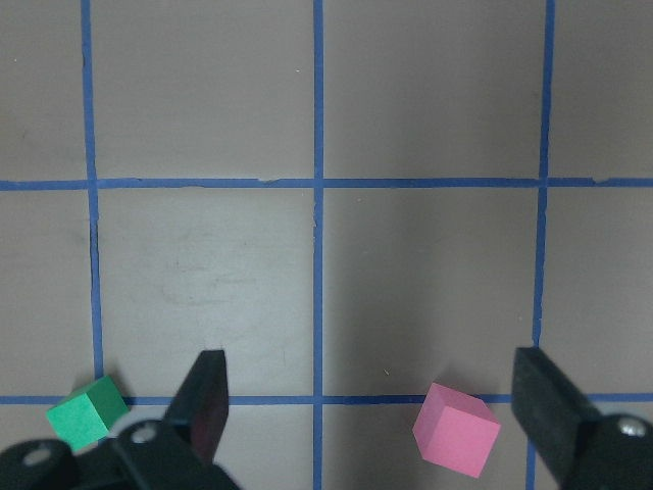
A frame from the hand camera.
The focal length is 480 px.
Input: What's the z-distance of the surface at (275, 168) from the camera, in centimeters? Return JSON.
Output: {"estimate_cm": 50.3}
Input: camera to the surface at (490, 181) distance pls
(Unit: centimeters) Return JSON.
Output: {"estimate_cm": 50.6}
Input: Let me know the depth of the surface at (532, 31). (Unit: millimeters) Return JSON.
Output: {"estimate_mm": 492}
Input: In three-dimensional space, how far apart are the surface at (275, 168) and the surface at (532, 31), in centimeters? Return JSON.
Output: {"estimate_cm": 30.1}
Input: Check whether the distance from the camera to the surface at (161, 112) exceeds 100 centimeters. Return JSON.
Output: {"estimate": false}
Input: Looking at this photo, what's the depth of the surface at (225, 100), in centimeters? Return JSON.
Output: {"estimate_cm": 49.6}
